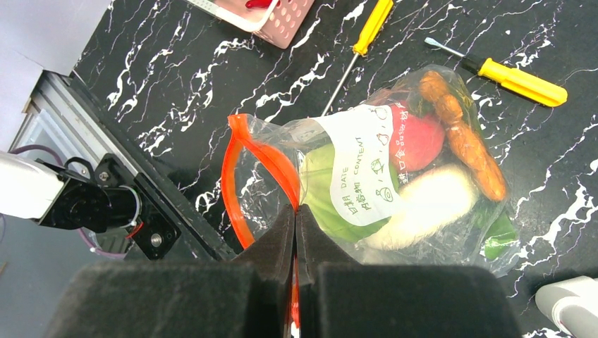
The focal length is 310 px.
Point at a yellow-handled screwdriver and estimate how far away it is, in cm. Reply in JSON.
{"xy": [541, 91], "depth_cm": 29.7}
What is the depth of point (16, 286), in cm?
58.5
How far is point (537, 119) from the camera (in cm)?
31.0
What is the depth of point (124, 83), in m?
0.51
